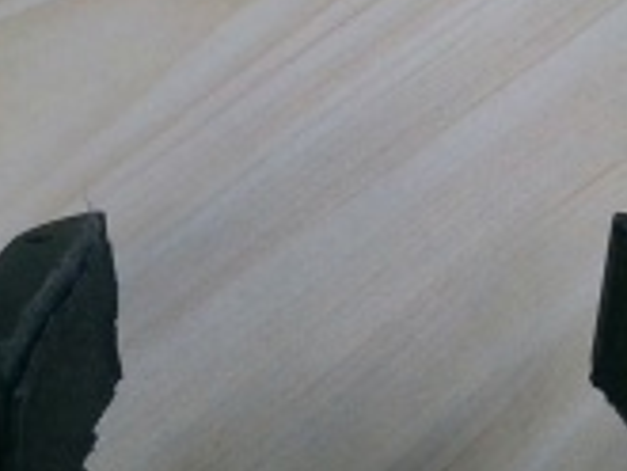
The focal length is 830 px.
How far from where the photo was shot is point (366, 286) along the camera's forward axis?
0.143 metres

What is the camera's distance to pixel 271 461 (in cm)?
12.9

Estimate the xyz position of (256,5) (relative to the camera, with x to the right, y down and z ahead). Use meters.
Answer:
(-0.012, -0.048, 0.170)

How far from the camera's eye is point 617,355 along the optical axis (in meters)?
0.098

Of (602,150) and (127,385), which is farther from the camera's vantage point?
(602,150)

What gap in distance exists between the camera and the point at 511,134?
6.21 inches

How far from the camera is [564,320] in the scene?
141 mm

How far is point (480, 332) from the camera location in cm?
14.0

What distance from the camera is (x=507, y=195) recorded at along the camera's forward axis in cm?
15.2

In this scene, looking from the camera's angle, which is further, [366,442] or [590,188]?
[590,188]

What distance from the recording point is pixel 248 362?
136 mm

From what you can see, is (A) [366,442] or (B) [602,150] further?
(B) [602,150]

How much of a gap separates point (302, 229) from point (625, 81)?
7.2 centimetres

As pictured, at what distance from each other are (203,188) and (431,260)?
4.3 cm

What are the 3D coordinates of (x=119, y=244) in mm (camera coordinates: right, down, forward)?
(-34, 2, 145)

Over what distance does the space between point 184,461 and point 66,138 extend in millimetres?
65

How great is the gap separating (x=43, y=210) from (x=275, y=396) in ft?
0.177

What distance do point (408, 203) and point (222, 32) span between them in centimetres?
5.3

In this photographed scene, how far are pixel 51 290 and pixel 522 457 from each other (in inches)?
3.28

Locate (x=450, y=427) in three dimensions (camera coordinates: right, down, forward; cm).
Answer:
(2.2, 3.0, 13.3)

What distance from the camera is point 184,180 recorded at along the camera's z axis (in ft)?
0.495
